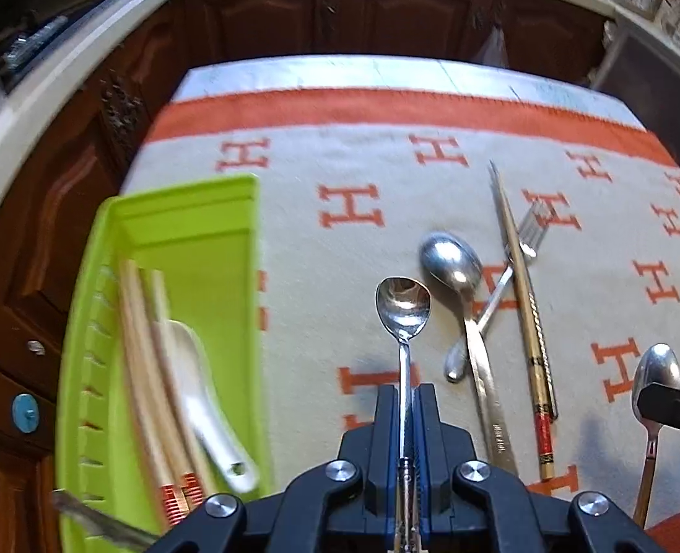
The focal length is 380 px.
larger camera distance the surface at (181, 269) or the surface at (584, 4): The surface at (584, 4).
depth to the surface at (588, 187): 0.316 m.
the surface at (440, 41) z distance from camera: 0.808 m.
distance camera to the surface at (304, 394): 0.210 m.
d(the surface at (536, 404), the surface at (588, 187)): 0.244 m.
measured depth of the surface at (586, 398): 0.201 m.
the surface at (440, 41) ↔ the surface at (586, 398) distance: 0.912 m.
